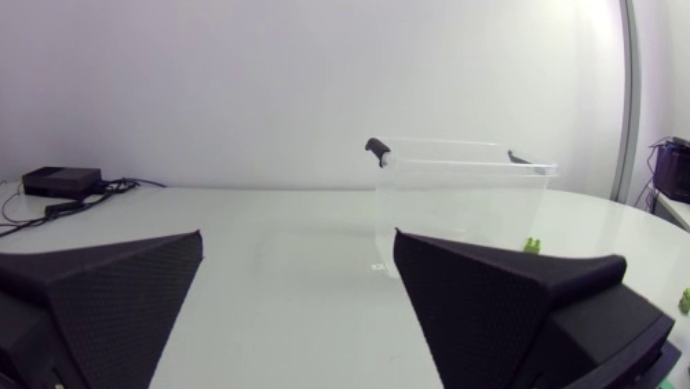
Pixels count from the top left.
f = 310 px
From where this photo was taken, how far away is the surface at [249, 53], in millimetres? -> Roughly 672 millimetres.
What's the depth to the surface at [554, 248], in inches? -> Roughly 21 inches.
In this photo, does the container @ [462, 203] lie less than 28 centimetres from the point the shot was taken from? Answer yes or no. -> No.
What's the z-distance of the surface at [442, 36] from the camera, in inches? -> Roughly 29 inches.
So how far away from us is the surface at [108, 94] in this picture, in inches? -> Roughly 25 inches.
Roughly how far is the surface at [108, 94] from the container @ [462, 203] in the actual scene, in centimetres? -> Roughly 86 centimetres.
